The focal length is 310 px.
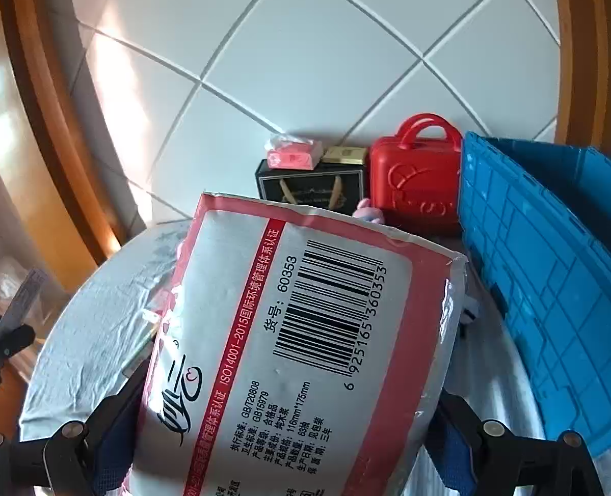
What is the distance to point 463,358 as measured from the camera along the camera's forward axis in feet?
1.601

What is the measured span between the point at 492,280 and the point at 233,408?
1.844 ft

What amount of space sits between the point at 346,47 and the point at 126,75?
63.5 cm

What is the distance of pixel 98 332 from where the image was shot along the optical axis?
25.10 inches

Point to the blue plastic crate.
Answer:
[570, 283]

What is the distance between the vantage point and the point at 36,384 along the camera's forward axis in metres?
0.506

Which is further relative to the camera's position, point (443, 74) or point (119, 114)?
point (119, 114)

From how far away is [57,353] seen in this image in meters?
0.587

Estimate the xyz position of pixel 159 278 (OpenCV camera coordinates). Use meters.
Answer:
(-0.390, 0.078, 0.780)

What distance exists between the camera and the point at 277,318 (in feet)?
0.266

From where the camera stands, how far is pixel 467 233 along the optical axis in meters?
0.616

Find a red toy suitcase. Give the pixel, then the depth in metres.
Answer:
(415, 176), 0.689 metres

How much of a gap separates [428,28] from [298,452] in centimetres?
91.2

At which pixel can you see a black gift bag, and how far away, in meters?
[310,187], 0.791 meters

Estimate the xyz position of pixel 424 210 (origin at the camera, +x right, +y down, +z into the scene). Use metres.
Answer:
(0.291, -0.095, 0.732)

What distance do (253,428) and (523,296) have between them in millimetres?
475

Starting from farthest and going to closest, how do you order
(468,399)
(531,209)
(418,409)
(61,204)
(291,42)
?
(61,204), (291,42), (468,399), (531,209), (418,409)

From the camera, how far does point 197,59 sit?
0.721 metres

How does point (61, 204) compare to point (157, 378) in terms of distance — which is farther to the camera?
point (61, 204)

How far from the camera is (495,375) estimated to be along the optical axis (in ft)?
1.461
